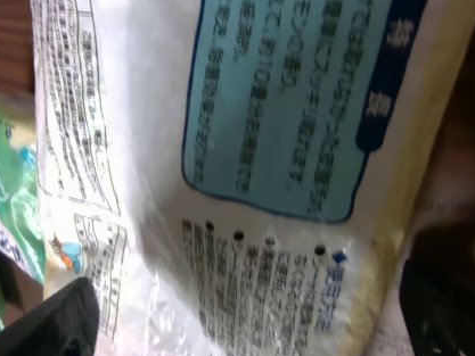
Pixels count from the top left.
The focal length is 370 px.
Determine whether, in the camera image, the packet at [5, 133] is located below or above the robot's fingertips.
above

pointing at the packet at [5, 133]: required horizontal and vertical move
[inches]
left 3.5 inches; up 1.0 inches

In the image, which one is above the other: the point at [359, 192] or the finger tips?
the point at [359, 192]

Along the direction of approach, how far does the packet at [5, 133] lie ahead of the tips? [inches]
2.3 inches

